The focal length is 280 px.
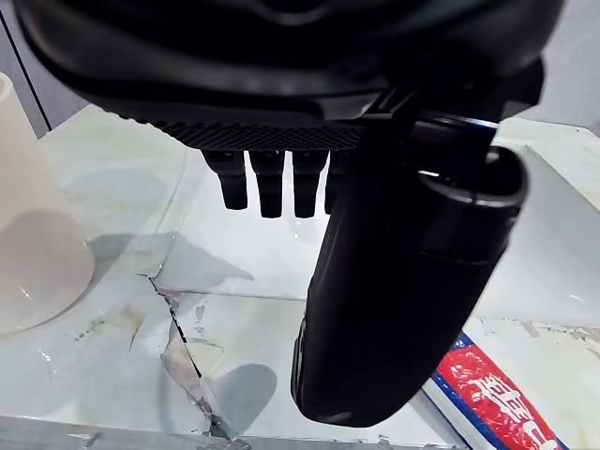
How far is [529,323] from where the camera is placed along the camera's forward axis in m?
0.20

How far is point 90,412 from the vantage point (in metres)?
0.15

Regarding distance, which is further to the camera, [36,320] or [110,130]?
[110,130]

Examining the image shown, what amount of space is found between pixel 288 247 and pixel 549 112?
0.60 m

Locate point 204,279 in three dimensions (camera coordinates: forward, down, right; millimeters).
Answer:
(215, 33, -81)

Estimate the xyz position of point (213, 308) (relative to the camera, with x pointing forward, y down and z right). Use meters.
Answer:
(0.195, 0.050, -0.067)

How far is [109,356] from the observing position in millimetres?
168

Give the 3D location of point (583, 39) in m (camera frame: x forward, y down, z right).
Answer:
(0.450, -0.319, 0.444)

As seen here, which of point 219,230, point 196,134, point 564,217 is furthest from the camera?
point 564,217

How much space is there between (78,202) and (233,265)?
16.7 centimetres

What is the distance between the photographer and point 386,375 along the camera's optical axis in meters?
0.06

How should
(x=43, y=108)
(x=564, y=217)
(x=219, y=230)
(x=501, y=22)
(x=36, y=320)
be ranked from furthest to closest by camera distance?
1. (x=43, y=108)
2. (x=564, y=217)
3. (x=219, y=230)
4. (x=36, y=320)
5. (x=501, y=22)

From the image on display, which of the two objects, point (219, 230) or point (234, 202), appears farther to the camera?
point (219, 230)

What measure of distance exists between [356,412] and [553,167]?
19.06 inches

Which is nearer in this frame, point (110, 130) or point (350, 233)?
point (350, 233)

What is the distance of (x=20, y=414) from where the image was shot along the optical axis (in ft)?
0.47

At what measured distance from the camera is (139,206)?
26.9 centimetres

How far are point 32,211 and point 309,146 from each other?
16.1 centimetres

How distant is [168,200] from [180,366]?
0.17 meters

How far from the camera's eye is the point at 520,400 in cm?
15.8

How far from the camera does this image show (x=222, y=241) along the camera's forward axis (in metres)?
0.25

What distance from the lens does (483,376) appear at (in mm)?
167

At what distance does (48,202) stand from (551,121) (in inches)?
29.21
